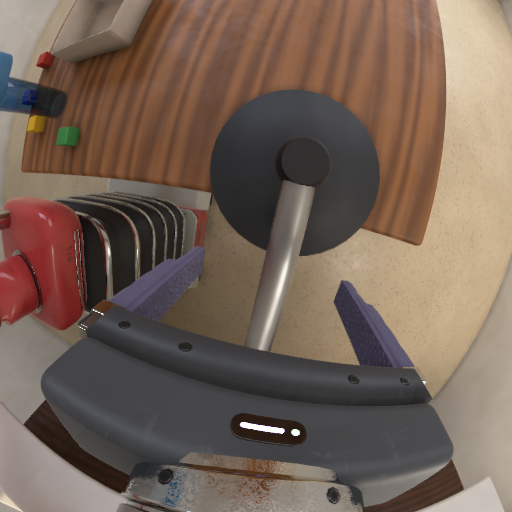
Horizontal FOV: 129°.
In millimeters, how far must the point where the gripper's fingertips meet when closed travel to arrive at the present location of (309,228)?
112

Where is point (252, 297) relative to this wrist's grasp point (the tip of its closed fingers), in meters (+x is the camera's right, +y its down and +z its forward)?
(-0.033, 0.209, 1.030)

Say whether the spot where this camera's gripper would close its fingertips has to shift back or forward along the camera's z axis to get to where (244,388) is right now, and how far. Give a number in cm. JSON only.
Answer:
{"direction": "back", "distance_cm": 15.0}

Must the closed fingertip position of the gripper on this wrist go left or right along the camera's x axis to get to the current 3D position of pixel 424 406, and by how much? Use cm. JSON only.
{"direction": "right", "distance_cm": 4.5}

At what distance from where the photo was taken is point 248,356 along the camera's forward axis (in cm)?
7.1

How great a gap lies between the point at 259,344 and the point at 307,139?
22.4 centimetres

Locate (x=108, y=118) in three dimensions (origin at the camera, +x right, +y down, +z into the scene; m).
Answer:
(-0.255, -0.238, 0.284)

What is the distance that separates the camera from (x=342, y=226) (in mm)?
288

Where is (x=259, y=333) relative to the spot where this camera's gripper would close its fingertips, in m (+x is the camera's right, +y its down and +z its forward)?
(-0.010, 0.069, 0.041)

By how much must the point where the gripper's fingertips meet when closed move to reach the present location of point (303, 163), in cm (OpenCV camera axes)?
(2.9, -10.2, -1.6)

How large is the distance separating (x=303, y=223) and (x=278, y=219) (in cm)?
2.4

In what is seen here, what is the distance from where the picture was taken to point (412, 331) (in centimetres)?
120.8

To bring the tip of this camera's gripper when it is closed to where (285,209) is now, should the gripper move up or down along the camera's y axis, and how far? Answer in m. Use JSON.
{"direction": "up", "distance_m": 0.062}

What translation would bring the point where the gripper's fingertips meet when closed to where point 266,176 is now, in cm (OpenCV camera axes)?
(-0.1, -11.7, 6.2)

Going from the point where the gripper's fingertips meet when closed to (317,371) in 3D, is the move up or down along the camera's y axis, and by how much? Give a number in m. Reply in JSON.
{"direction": "down", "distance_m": 0.021}

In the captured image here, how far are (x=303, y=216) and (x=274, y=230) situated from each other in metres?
0.031

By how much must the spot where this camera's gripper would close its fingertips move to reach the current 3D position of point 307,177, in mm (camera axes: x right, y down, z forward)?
(32, -90, -12)

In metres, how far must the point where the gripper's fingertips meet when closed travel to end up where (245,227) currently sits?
0.117

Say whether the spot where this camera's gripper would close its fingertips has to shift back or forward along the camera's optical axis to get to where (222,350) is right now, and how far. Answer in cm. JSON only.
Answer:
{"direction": "back", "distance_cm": 13.6}

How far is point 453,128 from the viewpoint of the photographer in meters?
0.824
